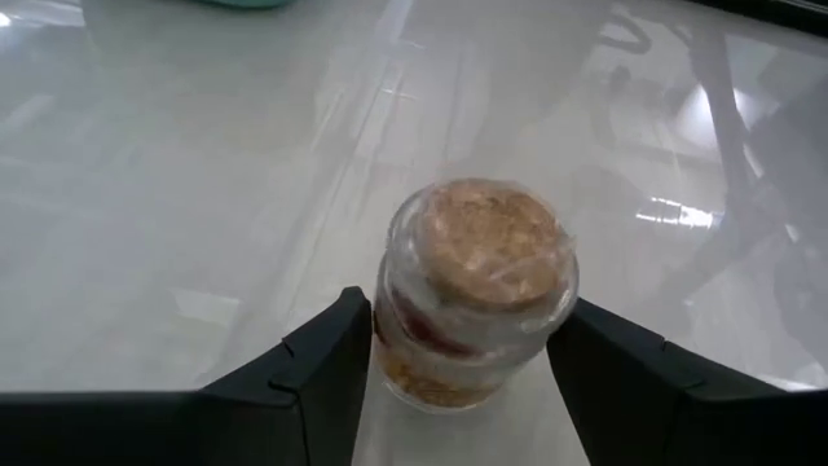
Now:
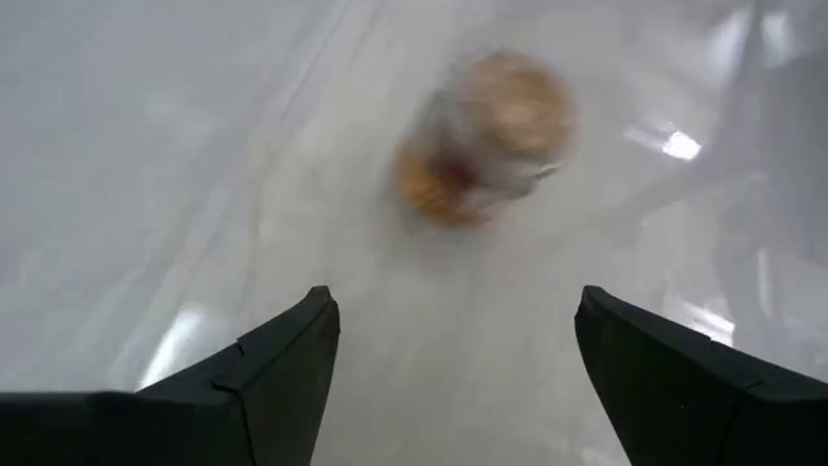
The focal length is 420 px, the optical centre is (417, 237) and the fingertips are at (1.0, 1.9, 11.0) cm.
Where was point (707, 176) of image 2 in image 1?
[738, 244]
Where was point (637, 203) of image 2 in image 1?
[678, 284]
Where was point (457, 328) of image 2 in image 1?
out of view
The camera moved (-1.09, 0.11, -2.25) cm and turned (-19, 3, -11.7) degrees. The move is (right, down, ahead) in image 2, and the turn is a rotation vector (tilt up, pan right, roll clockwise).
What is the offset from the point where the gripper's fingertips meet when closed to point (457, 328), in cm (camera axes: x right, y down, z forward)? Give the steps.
Match in image 1: out of view, so can't triangulate
Estimated depth ≈ 13.9 cm
Right of the camera = (x − centre x) × depth ÷ focal length = (457 − 417) × 13.9 ÷ 420 = 1.3 cm
Down from the camera = (y − centre y) × depth ÷ focal length = (328 − 237) × 13.9 ÷ 420 = 3.0 cm
Offset = (right, down, depth) − fingertips = (1.3, 3.0, 13.9) − (1.0, 1.9, 11.0) = (0.3, 1.1, 2.9) cm
If I closed now, would that point be between the fingertips? no
